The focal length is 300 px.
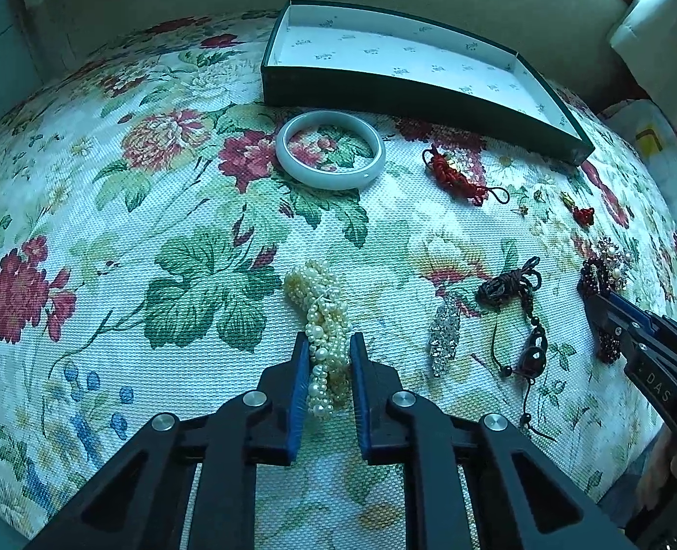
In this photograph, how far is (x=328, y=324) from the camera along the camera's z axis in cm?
12.2

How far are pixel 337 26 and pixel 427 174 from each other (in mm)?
266

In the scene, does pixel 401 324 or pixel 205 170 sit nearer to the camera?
pixel 401 324

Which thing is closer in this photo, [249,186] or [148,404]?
[148,404]

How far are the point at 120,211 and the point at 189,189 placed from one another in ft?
0.16

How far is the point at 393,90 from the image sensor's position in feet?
0.60

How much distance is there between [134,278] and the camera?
131 millimetres

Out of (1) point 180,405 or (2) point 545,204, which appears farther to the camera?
(2) point 545,204

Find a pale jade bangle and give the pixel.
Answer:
[331, 181]

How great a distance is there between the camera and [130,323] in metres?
0.12

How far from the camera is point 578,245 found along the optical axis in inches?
7.47

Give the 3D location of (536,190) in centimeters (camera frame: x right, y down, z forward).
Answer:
(16.7, -7.0, 20.5)

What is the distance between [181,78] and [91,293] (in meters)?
0.21

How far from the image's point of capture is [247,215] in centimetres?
15.5

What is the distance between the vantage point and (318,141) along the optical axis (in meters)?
0.18

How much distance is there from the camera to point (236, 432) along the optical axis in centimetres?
6.1

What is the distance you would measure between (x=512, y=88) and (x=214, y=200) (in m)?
0.38

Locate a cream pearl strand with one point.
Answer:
(319, 305)

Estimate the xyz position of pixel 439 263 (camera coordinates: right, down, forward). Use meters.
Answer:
(0.056, -0.006, 0.160)
